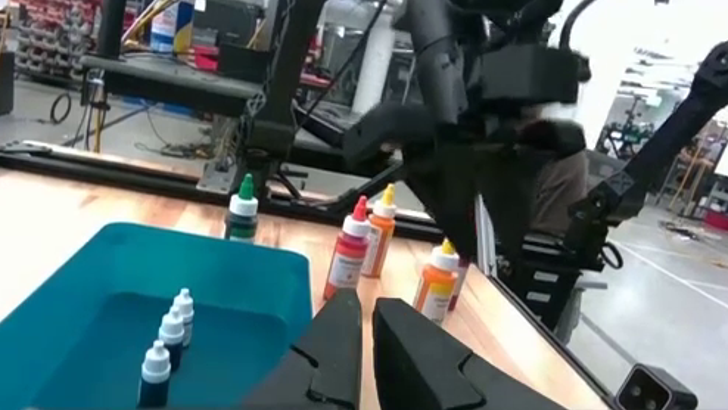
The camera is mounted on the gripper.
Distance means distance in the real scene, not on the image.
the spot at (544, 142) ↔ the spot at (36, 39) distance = 498 centimeters
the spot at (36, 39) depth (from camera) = 405 centimeters
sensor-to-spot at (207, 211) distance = 75 centimeters
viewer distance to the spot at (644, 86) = 451 centimeters
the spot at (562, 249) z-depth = 99 centimeters
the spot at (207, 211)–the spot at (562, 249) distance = 70 centimeters
